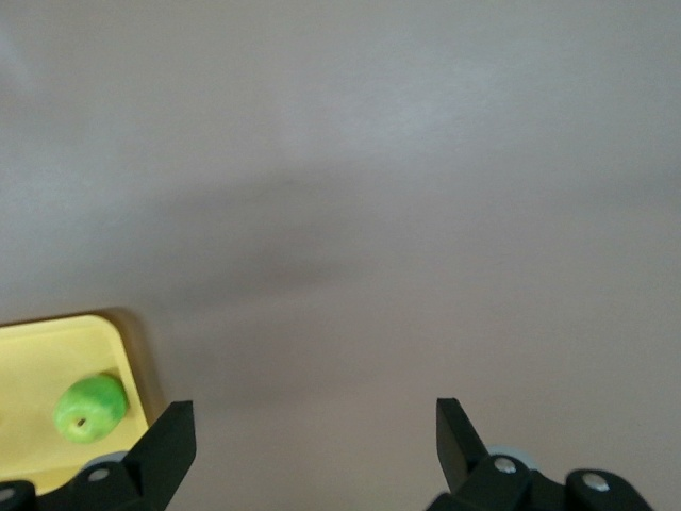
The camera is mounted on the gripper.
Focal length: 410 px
Can you tell how far the point at <647, 278> is from the camera?
a: 0.54 meters
b: 0.38 meters
c: 0.27 meters
d: 0.19 meters
Answer: a: 0.54 meters
The apple located at <92, 407> is less than 1 meter from camera, true?
a: No
b: Yes
Answer: b: Yes
the point at <372, 54> or the point at <56, 289> nearer to camera
a: the point at <372, 54>
b: the point at <56, 289>
Answer: a: the point at <372, 54>
The tray located at <42, 351> closer than 1 meter to the lens?
a: No
b: Yes
Answer: b: Yes
